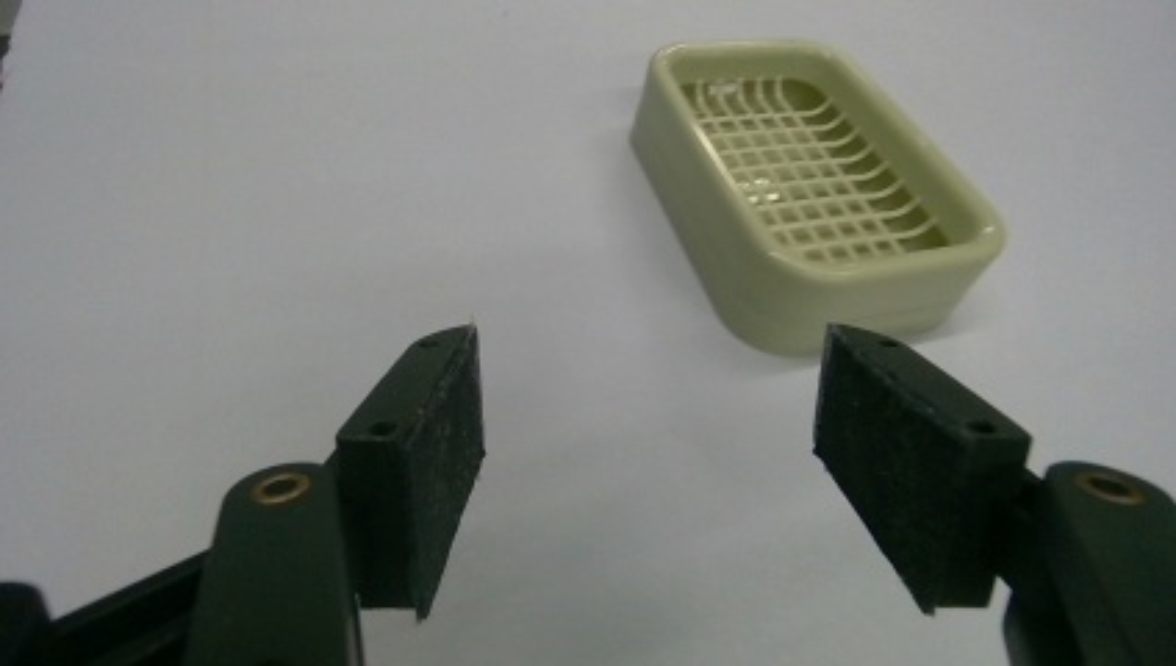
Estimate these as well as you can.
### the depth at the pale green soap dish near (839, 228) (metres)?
About 0.198m.

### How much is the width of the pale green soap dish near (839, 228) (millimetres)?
About 130mm.

